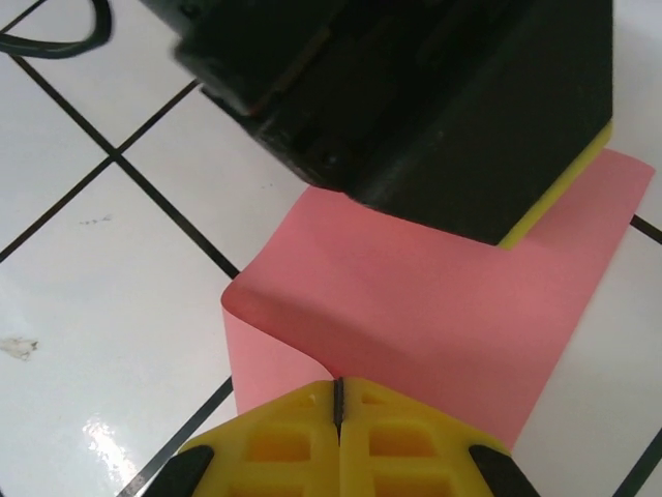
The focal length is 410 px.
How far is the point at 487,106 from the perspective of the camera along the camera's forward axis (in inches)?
2.73

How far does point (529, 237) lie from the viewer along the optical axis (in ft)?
0.432

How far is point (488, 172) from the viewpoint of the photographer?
0.077 meters

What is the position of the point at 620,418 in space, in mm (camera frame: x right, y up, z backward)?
(81, -46, -113)

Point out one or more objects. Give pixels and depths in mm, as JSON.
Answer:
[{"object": "sheet", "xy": [434, 300], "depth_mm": 129}]

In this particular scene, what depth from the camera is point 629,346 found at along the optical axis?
0.389 ft

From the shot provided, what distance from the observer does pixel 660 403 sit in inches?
4.45

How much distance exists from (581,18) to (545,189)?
1.27 inches

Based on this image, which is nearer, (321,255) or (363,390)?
(363,390)

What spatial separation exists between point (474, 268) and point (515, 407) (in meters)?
0.042

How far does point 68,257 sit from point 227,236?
0.061m

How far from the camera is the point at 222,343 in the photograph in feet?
0.438

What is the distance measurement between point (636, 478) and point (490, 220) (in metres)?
0.086

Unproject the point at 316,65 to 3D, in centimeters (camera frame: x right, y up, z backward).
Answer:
(-0.2, 2.8, -6.1)

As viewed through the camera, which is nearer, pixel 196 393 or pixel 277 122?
pixel 277 122

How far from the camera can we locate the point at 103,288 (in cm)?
14.5

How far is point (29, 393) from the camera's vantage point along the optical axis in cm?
13.6

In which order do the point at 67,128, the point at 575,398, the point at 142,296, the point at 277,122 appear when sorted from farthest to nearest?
1. the point at 67,128
2. the point at 142,296
3. the point at 575,398
4. the point at 277,122
